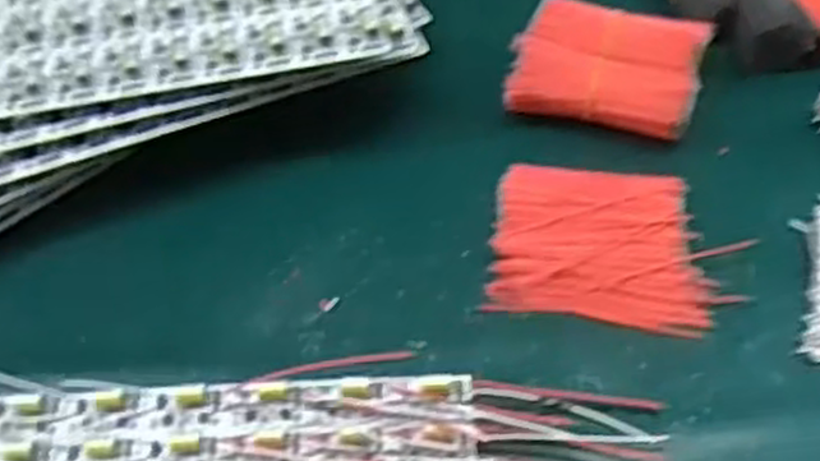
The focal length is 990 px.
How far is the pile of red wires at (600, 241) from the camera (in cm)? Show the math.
Opposite edges: (497, 209), (751, 244)
Real size ≈ 11.9 cm
Size in pixels = √((751 − 497)² + (244 − 209)²) = 256 px
Distance = focal length × real size ÷ size in pixels = 990 × 11.9 ÷ 256 = 46.0 cm
